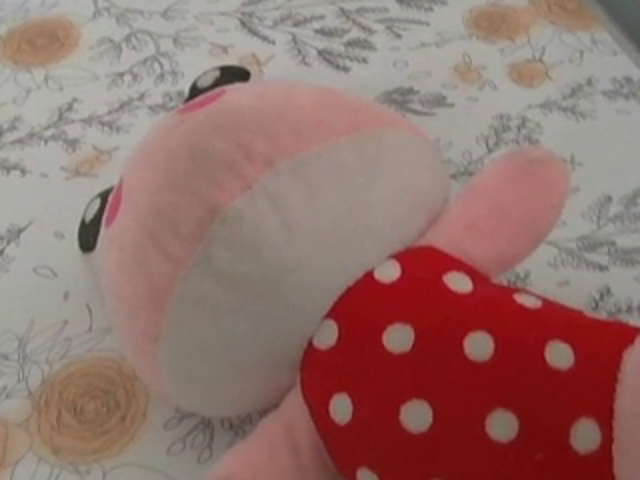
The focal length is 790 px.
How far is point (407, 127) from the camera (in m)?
0.238
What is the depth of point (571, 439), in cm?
18.8
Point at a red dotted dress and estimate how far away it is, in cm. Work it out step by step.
Pixel: (461, 393)
Edge pixels: (340, 475), (597, 320)
Size in pixels = √((597 − 340)² + (475 − 320)²) = 300 px
Physical size ≈ 7.9 cm
Depth = focal length × physical size ÷ size in pixels = 790 × 7.9 ÷ 300 = 20.8 cm
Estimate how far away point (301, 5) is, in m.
0.397
